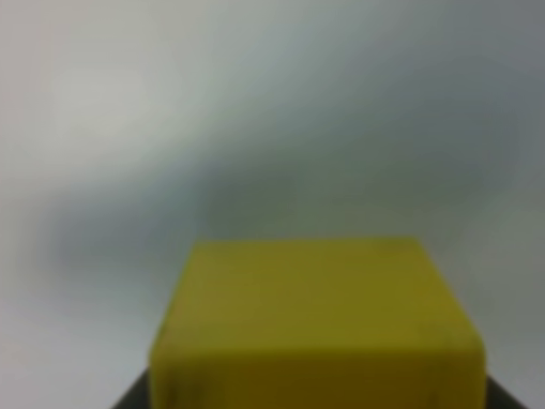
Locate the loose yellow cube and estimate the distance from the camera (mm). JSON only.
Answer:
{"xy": [317, 353], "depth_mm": 85}

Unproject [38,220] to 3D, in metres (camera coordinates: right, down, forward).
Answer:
(-0.046, 0.003, 0.130)

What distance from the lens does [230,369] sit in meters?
0.085

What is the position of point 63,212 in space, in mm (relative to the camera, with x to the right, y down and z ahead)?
(-41, 2, 130)

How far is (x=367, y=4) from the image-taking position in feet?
0.387

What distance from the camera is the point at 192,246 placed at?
13.2cm

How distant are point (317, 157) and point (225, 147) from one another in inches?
0.71

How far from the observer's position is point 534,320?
0.458ft

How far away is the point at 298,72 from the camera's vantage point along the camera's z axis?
0.122 meters

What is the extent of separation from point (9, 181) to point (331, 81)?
2.55 inches

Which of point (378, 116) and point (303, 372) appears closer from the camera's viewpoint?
point (303, 372)

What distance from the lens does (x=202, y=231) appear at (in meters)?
0.132

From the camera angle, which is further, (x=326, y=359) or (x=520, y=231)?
(x=520, y=231)

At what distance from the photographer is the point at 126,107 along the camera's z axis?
12.3 cm

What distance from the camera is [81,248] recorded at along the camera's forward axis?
0.434ft

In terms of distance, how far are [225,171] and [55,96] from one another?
1.35 inches

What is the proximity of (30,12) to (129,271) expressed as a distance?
52 mm
